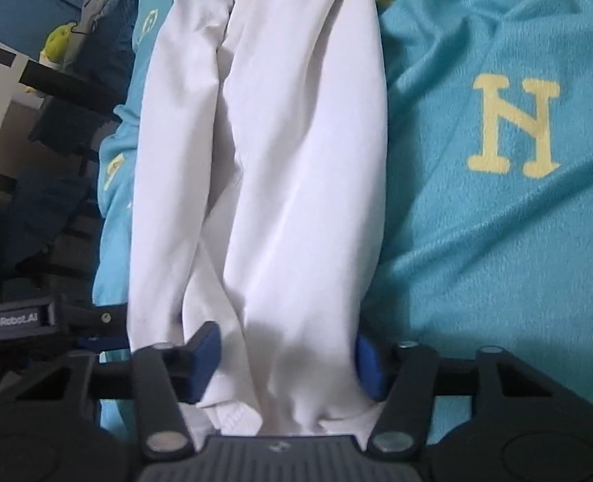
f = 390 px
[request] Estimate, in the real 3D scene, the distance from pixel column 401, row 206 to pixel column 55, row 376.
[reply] Approximately 14.6 cm.
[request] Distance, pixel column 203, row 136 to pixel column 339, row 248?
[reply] Approximately 14.0 cm.
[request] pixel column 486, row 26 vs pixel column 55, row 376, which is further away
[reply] Pixel column 486, row 26.
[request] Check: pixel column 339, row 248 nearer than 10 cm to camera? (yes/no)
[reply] No.
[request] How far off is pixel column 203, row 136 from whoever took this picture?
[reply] Approximately 24.7 cm.
